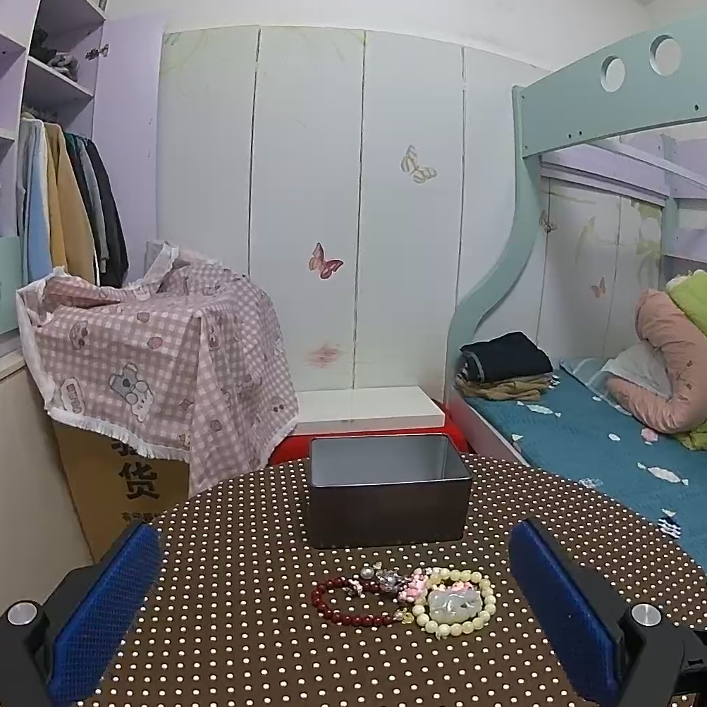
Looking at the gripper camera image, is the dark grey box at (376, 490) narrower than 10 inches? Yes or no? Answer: yes
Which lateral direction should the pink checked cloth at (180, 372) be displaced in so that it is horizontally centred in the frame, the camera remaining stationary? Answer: right
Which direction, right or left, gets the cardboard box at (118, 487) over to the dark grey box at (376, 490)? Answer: right
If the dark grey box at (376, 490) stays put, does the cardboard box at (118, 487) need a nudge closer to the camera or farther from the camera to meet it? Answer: closer
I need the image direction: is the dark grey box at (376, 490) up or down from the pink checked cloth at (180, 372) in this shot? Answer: down
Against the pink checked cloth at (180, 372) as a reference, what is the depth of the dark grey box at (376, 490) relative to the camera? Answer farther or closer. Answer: closer
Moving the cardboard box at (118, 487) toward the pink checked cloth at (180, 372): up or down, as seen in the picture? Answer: up
